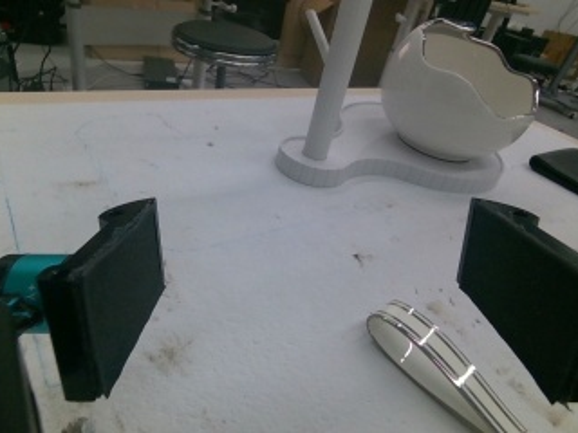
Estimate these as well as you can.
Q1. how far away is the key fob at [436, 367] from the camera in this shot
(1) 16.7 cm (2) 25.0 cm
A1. (1) 16.7 cm

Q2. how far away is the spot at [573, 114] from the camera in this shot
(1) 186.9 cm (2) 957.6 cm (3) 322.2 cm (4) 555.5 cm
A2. (3) 322.2 cm

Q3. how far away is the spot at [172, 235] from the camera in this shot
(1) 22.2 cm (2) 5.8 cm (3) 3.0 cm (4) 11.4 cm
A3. (1) 22.2 cm

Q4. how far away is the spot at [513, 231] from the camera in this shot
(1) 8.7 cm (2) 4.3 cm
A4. (1) 8.7 cm

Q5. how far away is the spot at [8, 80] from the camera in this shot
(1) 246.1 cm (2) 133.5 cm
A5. (2) 133.5 cm

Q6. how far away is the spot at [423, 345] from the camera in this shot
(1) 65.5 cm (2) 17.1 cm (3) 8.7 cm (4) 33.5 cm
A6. (2) 17.1 cm

